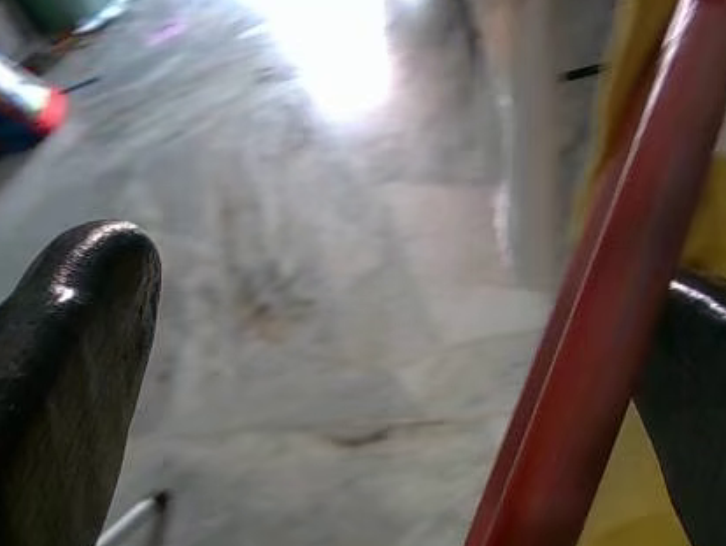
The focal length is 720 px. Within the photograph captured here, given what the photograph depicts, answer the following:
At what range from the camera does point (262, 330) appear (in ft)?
3.709

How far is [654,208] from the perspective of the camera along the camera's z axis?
80 mm

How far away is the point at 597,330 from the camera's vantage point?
0.260 feet

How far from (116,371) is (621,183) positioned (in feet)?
0.210

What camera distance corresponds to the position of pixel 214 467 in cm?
98.3

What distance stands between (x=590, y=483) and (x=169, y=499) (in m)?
0.977

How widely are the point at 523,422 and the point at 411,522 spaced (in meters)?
0.835

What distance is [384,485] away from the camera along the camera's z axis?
903 mm

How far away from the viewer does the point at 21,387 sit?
0.062m

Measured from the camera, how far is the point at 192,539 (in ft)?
3.029

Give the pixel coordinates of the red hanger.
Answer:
[628, 271]

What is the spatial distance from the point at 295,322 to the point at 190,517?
32.6cm

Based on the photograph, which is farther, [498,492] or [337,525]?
[337,525]

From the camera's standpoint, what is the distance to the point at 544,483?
0.079 m

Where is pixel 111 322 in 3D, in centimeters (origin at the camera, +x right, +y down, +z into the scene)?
(-2.9, 0.6, 8.0)

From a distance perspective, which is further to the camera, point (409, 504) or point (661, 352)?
point (409, 504)

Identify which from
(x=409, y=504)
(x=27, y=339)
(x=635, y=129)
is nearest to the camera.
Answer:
(x=27, y=339)

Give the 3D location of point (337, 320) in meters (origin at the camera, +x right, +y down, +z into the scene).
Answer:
(-0.040, 0.072, 1.101)
